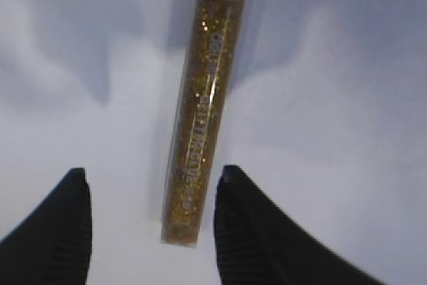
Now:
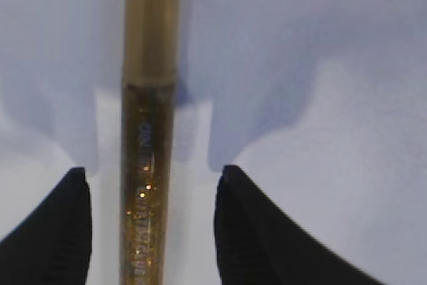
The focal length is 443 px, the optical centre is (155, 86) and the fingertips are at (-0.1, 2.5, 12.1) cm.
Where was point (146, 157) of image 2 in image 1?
[212, 67]
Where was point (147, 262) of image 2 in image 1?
[198, 170]
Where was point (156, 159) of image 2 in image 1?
[221, 69]
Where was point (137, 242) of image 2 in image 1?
[193, 150]
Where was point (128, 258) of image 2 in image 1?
[181, 165]
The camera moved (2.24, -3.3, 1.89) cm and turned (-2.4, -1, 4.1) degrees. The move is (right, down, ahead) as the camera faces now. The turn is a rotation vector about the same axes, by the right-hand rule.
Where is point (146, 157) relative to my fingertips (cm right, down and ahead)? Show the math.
Same point in image 1: (212, 67)
Lens distortion: small
Corrected for the turn = (212, 67) rotated by (2.4, 1, -4.1) degrees = (218, 44)
Parallax in y = 44 - 157 = -113 px
Pixels from centre = 44 - 86 = -42 px
Depth = (focal length * move down - pixels from centre * move ahead) / parallax = (443 * (-3.3) - (-42) * 1.89) / (-113) = (-1461.9 - (-79.38)) / (-113) = -1382.52 / (-113) = 12.2 cm
Right of the camera = (x - centre x) * depth / focal length = (146 - 155) * 12.2 / 443 = -0.2 cm
Down from the camera = (y - centre y) * depth / focal length = (157 - 86) * 12.2 / 443 = 2.0 cm
Offset = (right, down, depth) - fingertips = (-0.2, 2.0, 12.2) - (-0.1, 2.5, 12.1) = (-0.1, -0.5, 0.1) cm
Is that point where the fingertips would close? yes
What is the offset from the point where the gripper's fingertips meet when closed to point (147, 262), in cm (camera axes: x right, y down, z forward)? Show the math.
Same point in image 1: (198, 170)
Lens distortion: small
Corrected for the turn = (198, 170) rotated by (2.4, 1, -4.1) degrees = (211, 148)
Parallax in y = 148 - 262 = -114 px
Pixels from centre = 148 - 86 = 62 px
Depth = (focal length * move down - pixels from centre * move ahead) / parallax = (443 * (-3.3) - 62 * 1.89) / (-114) = (-1461.9 - 117.18) / (-114) = -1579.08 / (-114) = 13.9 cm
Right of the camera = (x - centre x) * depth / focal length = (147 - 155) * 13.9 / 443 = -0.3 cm
Down from the camera = (y - centre y) * depth / focal length = (262 - 86) * 13.9 / 443 = 5.5 cm
Offset = (right, down, depth) - fingertips = (-0.3, 5.5, 13.9) - (-0.1, 2.5, 12.1) = (-0.2, 3.0, 1.8) cm
Is that point where the fingertips would close? no
